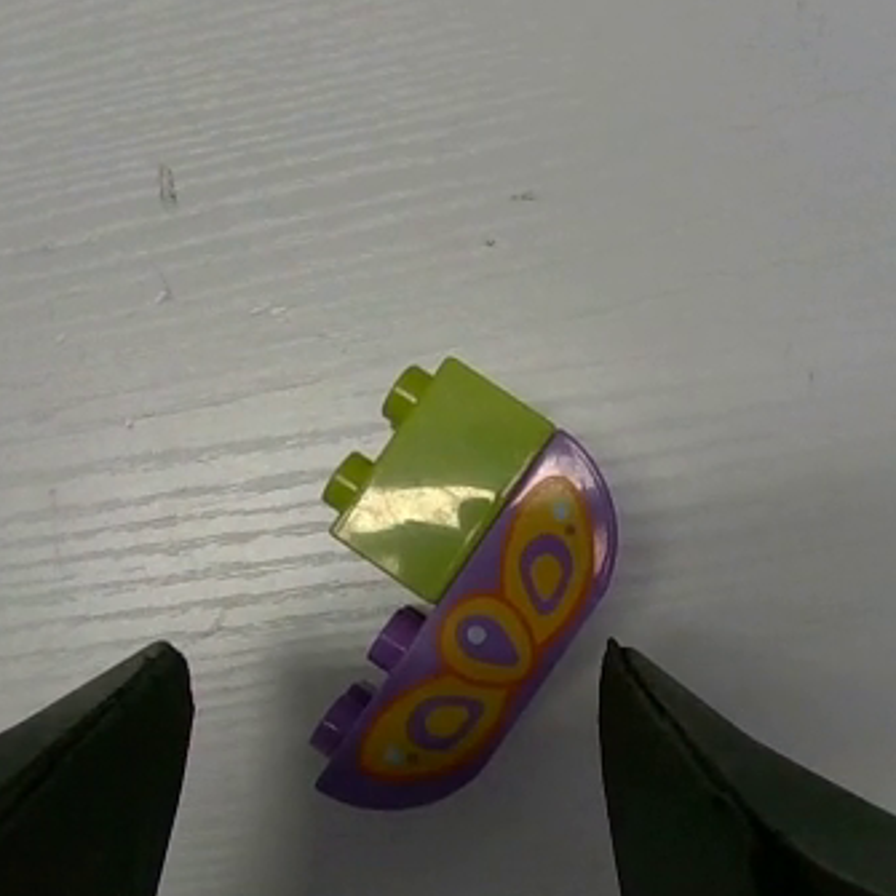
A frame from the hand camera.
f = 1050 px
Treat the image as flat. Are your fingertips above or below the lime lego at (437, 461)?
Below
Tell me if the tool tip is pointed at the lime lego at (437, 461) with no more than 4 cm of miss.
Yes
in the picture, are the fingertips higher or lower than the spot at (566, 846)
Higher
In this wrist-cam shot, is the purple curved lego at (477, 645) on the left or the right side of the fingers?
Right
